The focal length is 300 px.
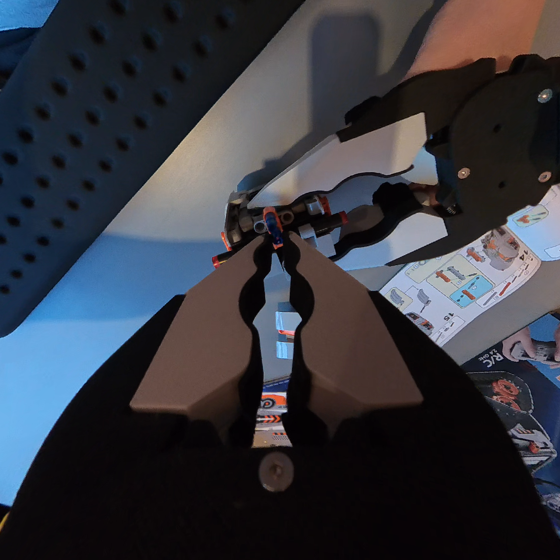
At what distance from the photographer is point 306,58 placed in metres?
0.212

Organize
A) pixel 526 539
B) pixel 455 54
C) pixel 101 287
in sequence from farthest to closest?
pixel 101 287 > pixel 455 54 > pixel 526 539

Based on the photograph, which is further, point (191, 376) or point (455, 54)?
point (455, 54)

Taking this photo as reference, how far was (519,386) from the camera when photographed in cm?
33.4

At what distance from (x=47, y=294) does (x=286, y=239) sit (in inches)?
11.01

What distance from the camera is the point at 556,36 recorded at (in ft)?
0.718

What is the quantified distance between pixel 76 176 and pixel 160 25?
0.120m

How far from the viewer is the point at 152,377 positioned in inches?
2.82

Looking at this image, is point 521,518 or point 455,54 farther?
point 455,54

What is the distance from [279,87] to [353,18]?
0.069 m

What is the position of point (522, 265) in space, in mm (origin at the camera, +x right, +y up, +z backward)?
(256, 18, -315)

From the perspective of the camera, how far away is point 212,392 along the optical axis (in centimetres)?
6.8

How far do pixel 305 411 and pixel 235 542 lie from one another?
1.169ft

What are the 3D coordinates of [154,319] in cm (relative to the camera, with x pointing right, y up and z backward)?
(-3.7, -1.1, -8.8)

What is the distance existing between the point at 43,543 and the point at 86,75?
24.4 cm

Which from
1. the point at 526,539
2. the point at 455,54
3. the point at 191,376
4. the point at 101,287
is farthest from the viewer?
the point at 101,287

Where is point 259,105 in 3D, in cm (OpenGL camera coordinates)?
(-1.7, 13.7, -22.5)

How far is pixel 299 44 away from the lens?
0.208 m

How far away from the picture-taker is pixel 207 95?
205 mm

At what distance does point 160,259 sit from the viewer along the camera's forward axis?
0.924 ft

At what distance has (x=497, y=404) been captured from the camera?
33.7cm

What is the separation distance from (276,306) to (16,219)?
0.234 meters
